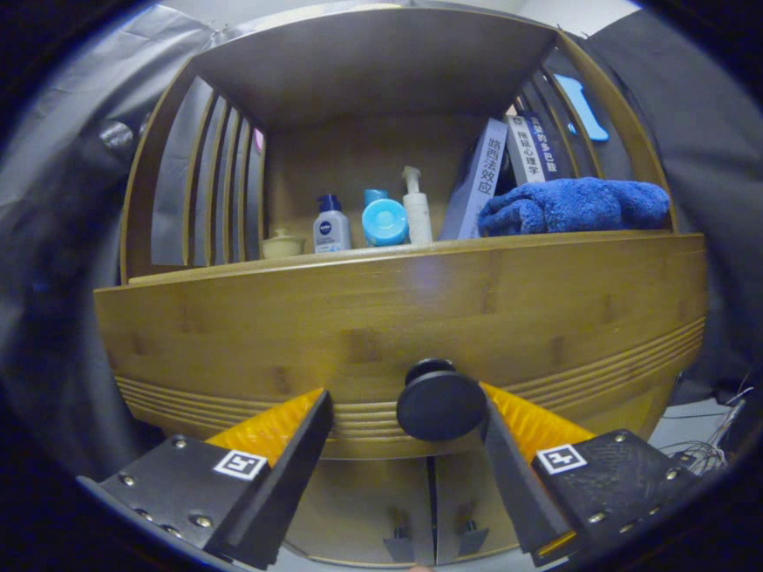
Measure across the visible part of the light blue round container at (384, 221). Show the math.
Physical span ≈ 3.1 cm
Edges: (362, 224), (408, 220)
Apparent span = sqrt((408 - 362)^2 + (224 - 220)^2) = 46 px
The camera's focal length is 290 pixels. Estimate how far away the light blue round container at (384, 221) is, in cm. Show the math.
Distance = focal length * physical span / apparent span = 290 * 3.1 / 46 = 19.5 cm
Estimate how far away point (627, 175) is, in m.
0.588
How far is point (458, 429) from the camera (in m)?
0.122
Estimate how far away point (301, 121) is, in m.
0.487
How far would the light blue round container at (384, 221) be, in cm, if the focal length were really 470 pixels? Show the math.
Distance = focal length * physical span / apparent span = 470 * 3.1 / 46 = 31.7 cm
